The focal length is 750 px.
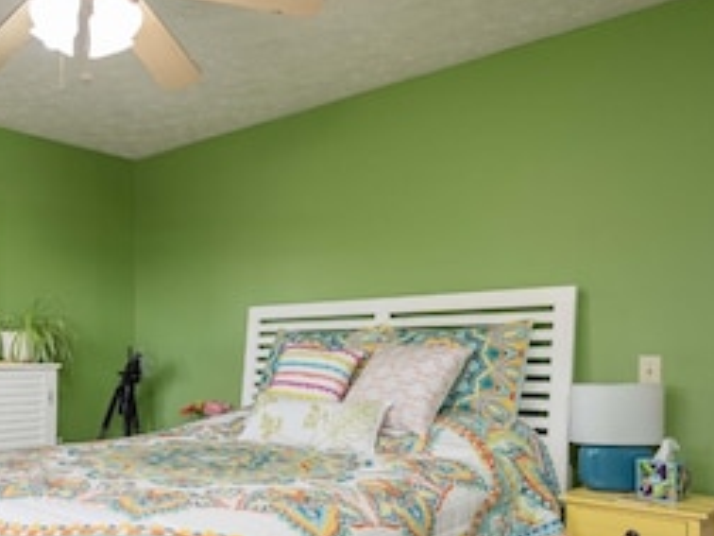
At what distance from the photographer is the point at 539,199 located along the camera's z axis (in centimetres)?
350

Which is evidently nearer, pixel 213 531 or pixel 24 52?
pixel 213 531

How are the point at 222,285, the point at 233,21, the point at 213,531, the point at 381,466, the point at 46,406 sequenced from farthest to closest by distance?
the point at 222,285
the point at 46,406
the point at 233,21
the point at 381,466
the point at 213,531

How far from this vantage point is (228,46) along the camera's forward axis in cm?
328

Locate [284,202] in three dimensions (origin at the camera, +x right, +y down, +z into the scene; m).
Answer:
(-0.42, -0.34, 4.20)

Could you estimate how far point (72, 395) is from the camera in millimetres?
4252

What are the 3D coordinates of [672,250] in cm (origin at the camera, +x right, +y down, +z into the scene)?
(108, -3, 322)

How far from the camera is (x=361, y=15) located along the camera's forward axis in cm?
313

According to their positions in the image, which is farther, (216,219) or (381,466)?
(216,219)

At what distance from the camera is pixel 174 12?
116 inches

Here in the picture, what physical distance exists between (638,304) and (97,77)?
2.46m

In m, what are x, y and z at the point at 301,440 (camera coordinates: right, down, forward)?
(-0.22, 0.65, 2.83)

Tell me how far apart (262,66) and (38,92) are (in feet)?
3.62

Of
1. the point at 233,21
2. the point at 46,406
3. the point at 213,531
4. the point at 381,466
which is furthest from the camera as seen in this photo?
the point at 46,406

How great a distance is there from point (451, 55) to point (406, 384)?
1502mm

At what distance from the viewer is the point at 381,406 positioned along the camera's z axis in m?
2.85

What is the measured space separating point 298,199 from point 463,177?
0.89 m

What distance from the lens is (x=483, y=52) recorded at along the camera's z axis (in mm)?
3643

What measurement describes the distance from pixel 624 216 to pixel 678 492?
105 centimetres

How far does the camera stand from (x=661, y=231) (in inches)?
128

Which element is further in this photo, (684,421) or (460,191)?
(460,191)

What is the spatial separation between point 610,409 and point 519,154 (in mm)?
1178

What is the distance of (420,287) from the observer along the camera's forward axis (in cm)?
372
